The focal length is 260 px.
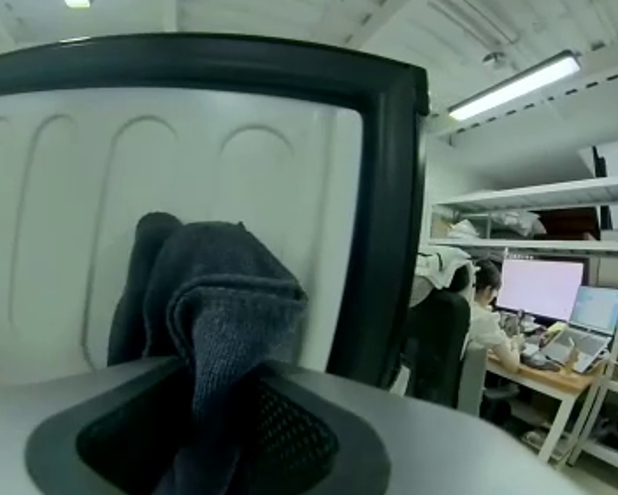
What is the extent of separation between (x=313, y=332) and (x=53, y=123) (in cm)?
18.9

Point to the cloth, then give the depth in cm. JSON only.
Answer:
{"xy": [206, 294], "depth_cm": 8.7}

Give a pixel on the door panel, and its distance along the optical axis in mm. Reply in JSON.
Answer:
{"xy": [34, 239], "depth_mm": 98}

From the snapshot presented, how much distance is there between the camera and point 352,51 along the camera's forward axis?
12.4 cm

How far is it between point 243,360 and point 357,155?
10.4cm

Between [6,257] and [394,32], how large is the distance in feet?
7.792

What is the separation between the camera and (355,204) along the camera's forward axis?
0.422 feet

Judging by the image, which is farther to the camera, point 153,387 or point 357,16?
point 357,16

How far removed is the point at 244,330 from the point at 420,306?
50.62 inches

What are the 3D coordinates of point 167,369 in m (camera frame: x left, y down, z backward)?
(0.046, 0.044, -0.080)

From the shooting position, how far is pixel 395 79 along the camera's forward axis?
0.425 ft

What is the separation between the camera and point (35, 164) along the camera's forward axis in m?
0.096

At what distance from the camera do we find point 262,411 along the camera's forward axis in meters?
0.086

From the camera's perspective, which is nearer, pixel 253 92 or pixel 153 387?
pixel 153 387

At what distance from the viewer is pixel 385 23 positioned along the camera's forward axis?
1602 mm

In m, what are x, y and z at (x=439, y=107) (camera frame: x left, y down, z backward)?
(-1.592, -1.532, -2.912)

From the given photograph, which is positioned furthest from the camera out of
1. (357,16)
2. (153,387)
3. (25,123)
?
(357,16)

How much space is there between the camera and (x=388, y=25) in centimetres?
160.8

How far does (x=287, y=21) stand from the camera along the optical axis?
5.844 feet
